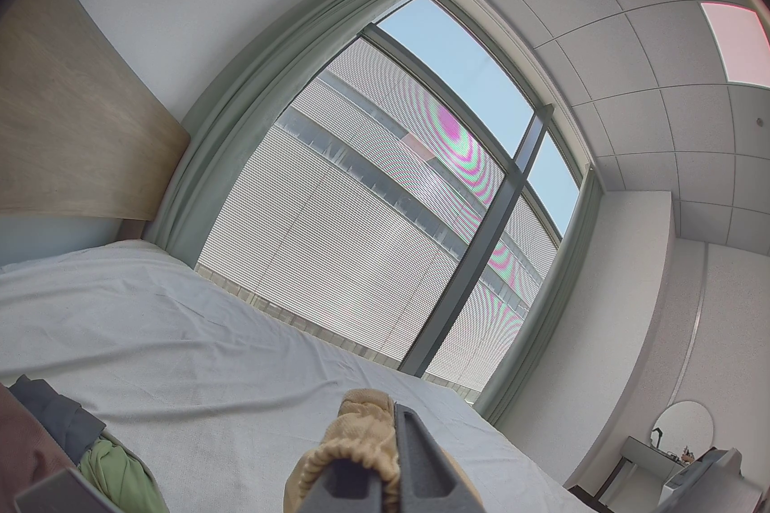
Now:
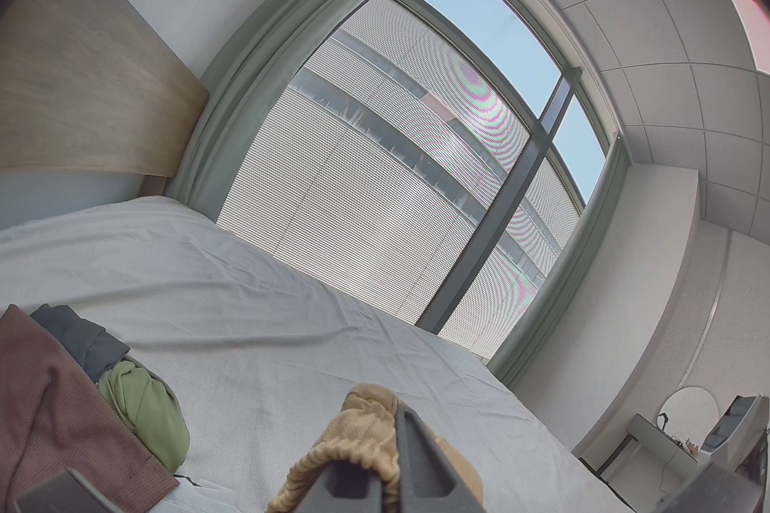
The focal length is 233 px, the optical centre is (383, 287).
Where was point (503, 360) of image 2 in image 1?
[491, 397]
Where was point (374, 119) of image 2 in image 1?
[356, 158]
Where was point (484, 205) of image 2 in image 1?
[465, 240]
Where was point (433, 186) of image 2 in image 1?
[413, 223]
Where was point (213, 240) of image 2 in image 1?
[189, 291]
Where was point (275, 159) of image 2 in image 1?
[255, 200]
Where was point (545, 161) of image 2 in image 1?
[521, 198]
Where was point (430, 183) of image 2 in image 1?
[411, 220]
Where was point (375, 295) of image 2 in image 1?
[357, 336]
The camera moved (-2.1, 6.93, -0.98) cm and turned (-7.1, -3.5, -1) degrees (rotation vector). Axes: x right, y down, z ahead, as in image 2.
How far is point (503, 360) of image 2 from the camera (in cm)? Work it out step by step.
Match in image 1: (491, 397)
Lens distortion: too large to triangulate
Estimated depth ≈ 168.7 cm
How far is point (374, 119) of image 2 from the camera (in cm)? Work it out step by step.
Match in image 1: (356, 158)
Lens distortion: too large to triangulate
Estimated depth ≈ 104.4 cm
